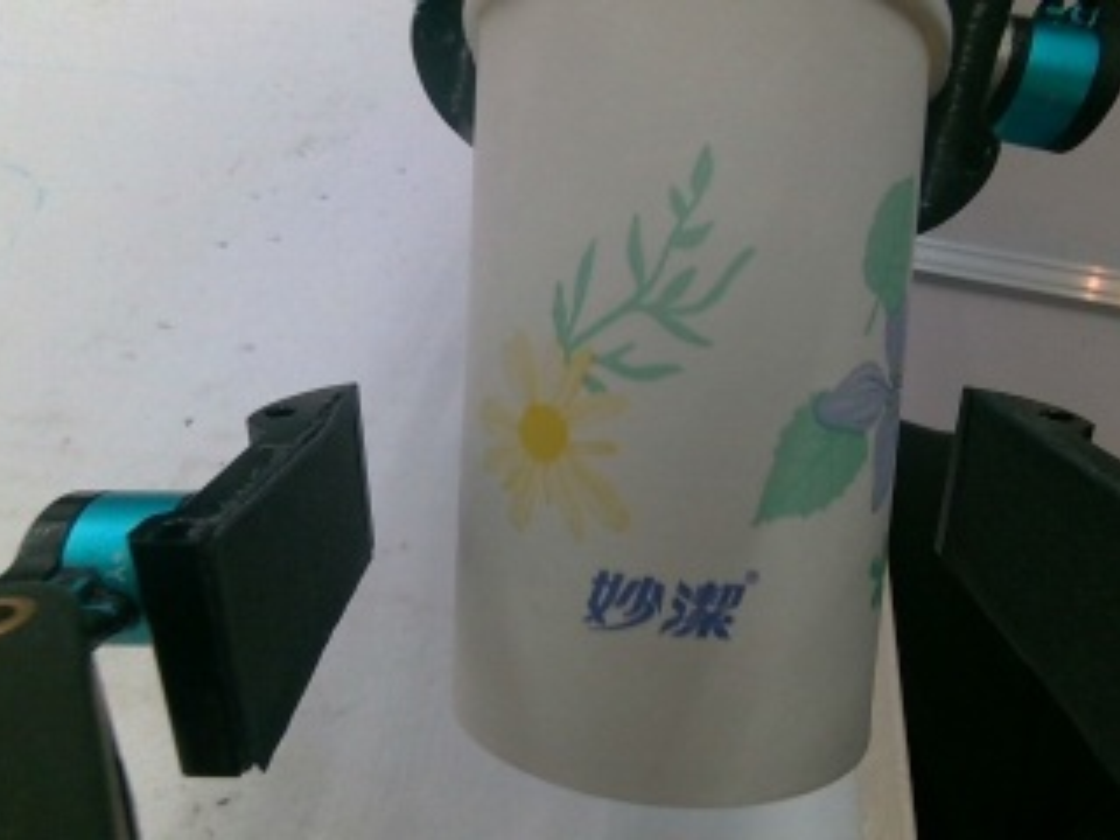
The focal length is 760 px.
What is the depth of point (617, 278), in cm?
8.3
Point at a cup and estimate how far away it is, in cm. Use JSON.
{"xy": [670, 435], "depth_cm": 8.2}
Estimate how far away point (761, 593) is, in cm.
8.4
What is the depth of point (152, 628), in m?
0.073
